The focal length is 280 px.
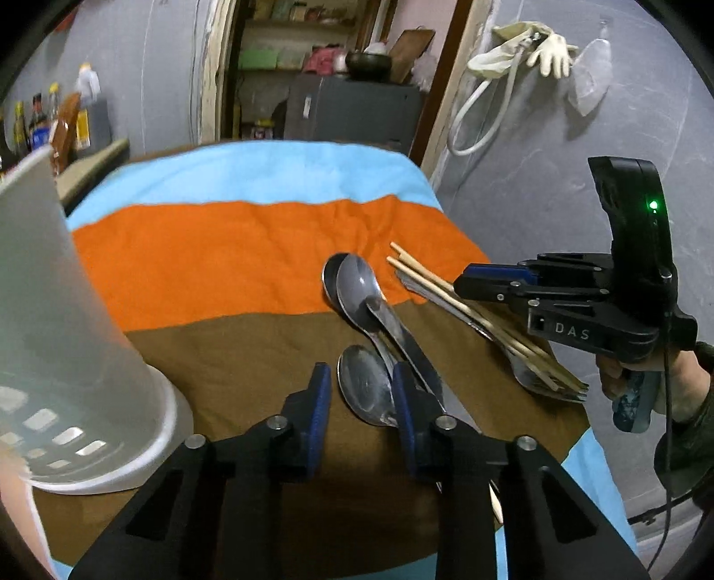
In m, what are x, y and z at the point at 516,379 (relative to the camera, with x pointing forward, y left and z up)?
(0.167, -0.112, -0.056)

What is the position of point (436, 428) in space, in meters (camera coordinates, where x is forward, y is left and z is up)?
(0.076, -0.024, -0.039)

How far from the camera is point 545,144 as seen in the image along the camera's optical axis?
1.753 ft

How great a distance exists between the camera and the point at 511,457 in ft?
0.21

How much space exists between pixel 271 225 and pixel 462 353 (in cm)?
19.1

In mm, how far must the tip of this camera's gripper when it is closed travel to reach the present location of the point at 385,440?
38

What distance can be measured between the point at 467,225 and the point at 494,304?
0.81 m

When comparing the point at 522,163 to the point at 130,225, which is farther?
the point at 522,163

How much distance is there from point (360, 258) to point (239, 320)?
0.09 metres

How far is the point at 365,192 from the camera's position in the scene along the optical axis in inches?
12.20

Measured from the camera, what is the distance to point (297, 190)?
0.928 ft

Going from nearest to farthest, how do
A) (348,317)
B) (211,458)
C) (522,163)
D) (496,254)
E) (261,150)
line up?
(211,458) < (348,317) < (261,150) < (522,163) < (496,254)

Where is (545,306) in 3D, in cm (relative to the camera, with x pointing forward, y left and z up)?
(12.9, -10.5, -0.3)

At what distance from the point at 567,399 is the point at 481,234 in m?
0.81

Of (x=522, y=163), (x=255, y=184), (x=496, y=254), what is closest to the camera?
(x=255, y=184)

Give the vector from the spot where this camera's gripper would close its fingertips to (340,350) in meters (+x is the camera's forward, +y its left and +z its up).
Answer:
(0.028, 0.010, 0.006)

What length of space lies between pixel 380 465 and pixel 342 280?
112 millimetres

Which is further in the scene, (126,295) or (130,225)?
(130,225)

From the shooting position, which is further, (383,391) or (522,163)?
(522,163)

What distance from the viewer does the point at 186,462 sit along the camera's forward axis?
0.06 m

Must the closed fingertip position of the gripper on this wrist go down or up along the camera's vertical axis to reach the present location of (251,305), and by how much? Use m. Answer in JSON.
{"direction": "up", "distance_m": 0.032}

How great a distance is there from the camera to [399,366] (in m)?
0.12

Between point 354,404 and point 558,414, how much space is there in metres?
0.16

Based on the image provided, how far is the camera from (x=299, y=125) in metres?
1.04

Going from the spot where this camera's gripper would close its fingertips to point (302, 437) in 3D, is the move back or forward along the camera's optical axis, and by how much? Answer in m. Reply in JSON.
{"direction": "back", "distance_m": 0.056}

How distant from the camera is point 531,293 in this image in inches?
5.71

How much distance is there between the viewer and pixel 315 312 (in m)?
0.17
